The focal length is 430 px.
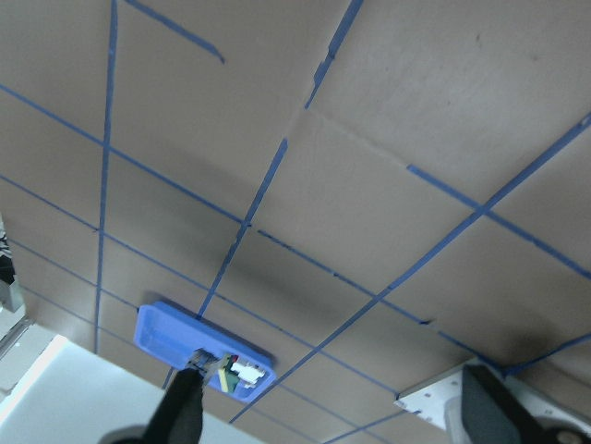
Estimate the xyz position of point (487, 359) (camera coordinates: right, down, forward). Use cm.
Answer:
(30.2, 21.8, 68.3)

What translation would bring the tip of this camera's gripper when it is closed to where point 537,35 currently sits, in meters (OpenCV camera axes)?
(0.192, -0.216, 0.203)

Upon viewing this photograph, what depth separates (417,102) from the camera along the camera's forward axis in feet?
1.437

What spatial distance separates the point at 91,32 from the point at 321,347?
642 mm

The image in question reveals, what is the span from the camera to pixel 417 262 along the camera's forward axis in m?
0.591

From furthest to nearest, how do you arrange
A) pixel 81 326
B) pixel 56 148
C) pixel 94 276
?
pixel 81 326 > pixel 94 276 > pixel 56 148

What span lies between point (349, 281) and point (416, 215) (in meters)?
0.181

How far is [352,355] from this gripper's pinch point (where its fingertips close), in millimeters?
694

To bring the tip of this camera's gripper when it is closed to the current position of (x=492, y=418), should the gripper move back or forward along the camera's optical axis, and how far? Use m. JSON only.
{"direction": "back", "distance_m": 0.037}

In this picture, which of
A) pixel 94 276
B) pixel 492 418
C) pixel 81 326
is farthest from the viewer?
pixel 81 326

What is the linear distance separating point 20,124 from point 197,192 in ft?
1.029

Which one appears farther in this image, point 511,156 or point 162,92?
point 162,92

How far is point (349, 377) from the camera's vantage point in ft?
2.885

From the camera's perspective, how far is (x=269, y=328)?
2.809 ft

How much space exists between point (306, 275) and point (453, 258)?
0.235 m

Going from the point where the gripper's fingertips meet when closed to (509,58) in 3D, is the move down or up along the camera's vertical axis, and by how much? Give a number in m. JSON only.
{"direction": "up", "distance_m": 0.203}

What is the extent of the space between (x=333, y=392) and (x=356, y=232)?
1.667 feet

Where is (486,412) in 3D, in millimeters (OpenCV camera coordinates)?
(56, 57, 128)

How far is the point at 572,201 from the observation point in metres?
0.453

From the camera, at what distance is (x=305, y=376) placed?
948 millimetres

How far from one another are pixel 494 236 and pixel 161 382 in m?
1.128

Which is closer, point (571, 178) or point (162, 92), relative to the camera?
point (571, 178)

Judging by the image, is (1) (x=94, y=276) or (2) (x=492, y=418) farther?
(1) (x=94, y=276)

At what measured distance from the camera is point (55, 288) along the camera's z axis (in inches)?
43.10

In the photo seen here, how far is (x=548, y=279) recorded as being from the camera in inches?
21.06

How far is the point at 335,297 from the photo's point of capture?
2.331 feet

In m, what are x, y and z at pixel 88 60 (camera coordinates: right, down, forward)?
(-0.269, -0.207, 0.550)
